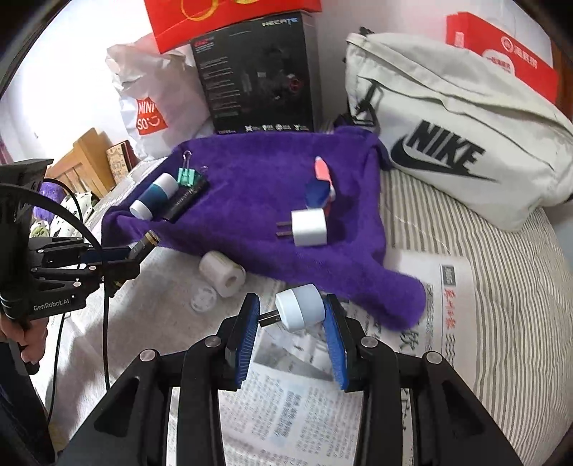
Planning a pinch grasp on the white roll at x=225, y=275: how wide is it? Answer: 1.0 in
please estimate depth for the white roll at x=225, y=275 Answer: 6.6 in
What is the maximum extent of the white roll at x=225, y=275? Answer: 1.6 in
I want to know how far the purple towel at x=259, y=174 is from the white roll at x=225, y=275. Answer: 6.8 in
